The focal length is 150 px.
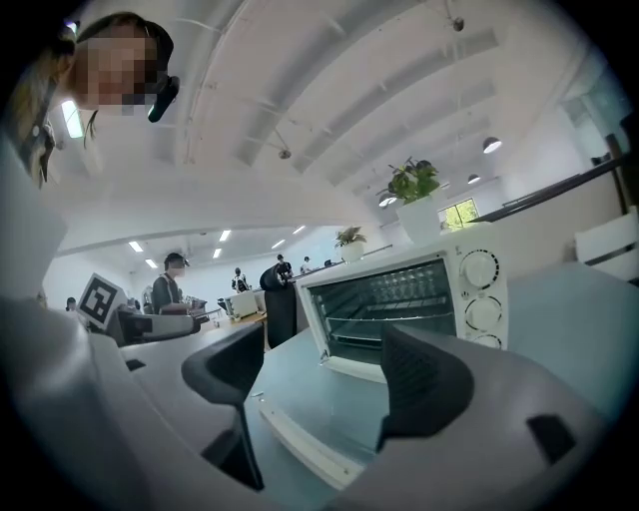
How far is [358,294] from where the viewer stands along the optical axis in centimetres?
54.0

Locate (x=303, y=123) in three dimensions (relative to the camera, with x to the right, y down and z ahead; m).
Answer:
(-0.316, -2.297, 2.154)

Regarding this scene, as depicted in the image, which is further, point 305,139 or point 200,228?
point 305,139

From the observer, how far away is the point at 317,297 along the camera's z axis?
0.403 meters

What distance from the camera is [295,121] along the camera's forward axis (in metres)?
2.040

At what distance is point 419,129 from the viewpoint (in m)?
2.543

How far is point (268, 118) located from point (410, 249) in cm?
296.1

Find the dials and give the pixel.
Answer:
(480,269)

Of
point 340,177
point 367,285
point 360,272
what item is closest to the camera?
point 360,272

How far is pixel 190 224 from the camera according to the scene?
2007 millimetres

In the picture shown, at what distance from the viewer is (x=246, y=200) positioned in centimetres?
275.1

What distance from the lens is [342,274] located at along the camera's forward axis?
11.67 inches

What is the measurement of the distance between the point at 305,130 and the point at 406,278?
3256 mm

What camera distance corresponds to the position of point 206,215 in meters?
2.204

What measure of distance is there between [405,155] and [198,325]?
4.782m

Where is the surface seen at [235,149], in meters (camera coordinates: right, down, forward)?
(-1.629, -1.987, 2.296)

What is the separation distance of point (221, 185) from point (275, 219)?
1.286m

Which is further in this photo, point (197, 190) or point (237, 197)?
point (237, 197)
